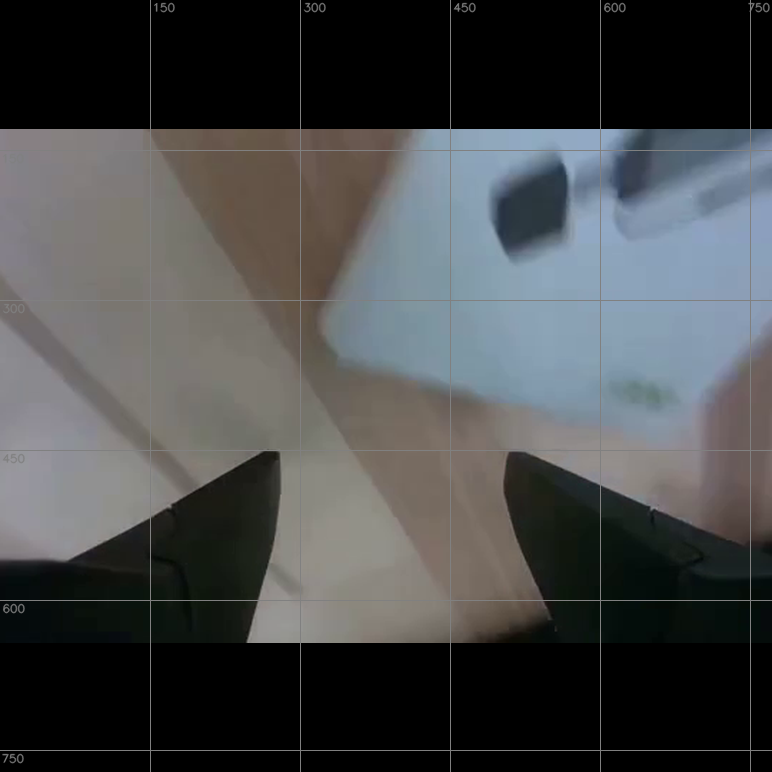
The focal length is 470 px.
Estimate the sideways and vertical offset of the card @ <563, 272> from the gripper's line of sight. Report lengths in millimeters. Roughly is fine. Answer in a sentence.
I'd say 28 millimeters to the right and 46 millimeters up.

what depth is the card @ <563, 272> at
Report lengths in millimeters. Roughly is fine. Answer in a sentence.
The card @ <563, 272> sits about 84 millimeters away.

